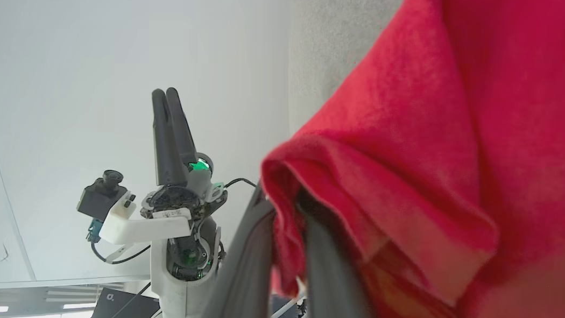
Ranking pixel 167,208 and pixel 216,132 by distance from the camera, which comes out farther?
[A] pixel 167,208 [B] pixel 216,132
B

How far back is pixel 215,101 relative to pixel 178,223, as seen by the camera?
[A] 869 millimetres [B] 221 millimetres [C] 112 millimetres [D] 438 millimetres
D

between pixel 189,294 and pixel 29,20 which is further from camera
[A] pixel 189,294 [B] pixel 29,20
B

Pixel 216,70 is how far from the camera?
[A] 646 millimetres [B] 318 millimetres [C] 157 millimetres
A

